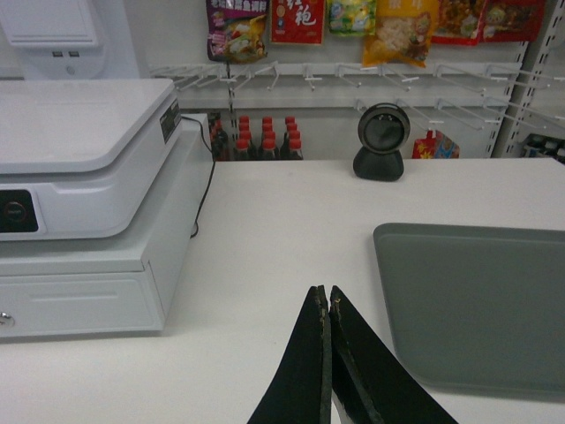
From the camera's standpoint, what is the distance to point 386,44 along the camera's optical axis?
96.8cm

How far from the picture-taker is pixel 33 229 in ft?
0.938

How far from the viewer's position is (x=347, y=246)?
492 millimetres

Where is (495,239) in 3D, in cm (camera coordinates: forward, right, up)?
(50.2, 28.9, -2.7)

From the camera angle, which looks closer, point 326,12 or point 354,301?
point 354,301

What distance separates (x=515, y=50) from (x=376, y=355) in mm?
1259

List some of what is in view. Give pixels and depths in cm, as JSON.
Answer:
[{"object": "silver tray", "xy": [477, 300], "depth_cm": 40.5}, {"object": "white checkout", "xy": [283, 230], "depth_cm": 52.6}]

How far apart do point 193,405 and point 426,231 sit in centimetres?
37.1

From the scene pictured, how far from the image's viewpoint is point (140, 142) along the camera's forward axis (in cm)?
35.3

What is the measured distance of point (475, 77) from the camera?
3.485ft

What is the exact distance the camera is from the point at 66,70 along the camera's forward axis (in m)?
0.534

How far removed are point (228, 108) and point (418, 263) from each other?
80.3 cm

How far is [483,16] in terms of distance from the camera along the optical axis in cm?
95.3

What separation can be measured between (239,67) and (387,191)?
2.008 ft

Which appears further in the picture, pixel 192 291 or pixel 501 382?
pixel 192 291

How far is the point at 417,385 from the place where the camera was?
0.067 m

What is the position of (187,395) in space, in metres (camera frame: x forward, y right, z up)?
(0.315, -0.091, -0.155)

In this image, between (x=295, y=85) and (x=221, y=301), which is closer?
(x=221, y=301)
